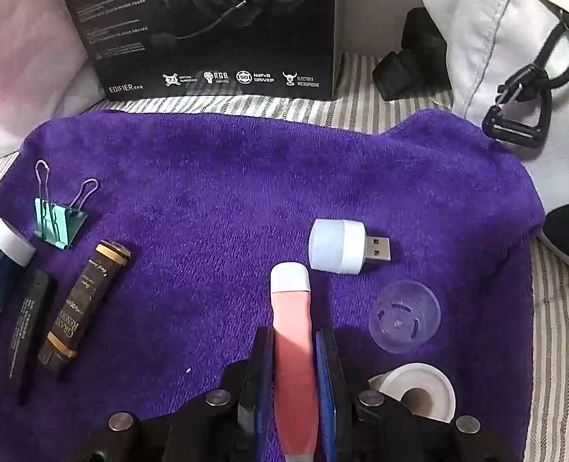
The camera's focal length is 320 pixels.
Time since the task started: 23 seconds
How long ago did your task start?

My task started 23 seconds ago.

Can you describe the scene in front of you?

A purple towel is spread over a striped cloth, with small items on it such as a teal binder clip, a small USB light, a clear round plastic piece and a white roll. My gripper is around a long pink object with a white end. Behind the towel are a black box and some pale fabric items, one with a black clip hanging on it.

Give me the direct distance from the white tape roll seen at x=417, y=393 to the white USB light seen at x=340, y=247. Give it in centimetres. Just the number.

6.4

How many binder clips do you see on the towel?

There is one binder clip on the towel.

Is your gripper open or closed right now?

Closed around a pink object.

